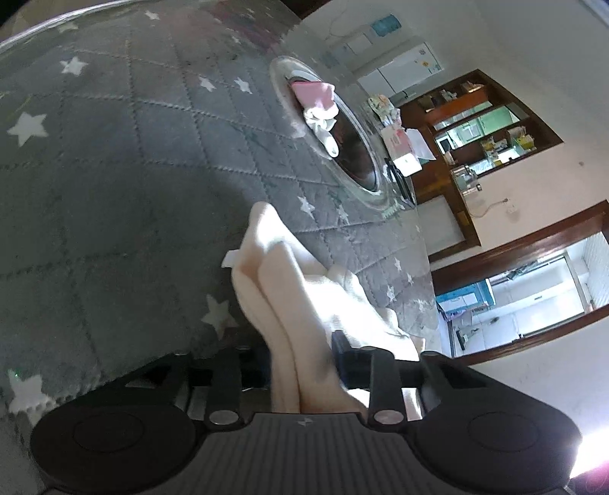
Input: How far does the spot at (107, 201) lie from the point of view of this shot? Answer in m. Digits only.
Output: 0.116
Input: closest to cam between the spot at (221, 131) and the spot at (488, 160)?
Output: spot at (221, 131)
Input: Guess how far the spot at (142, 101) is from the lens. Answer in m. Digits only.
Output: 0.147
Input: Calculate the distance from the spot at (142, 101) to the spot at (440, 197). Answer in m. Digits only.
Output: 2.884
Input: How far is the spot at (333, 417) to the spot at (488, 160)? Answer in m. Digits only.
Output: 3.412
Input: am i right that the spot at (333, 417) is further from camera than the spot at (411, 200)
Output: no
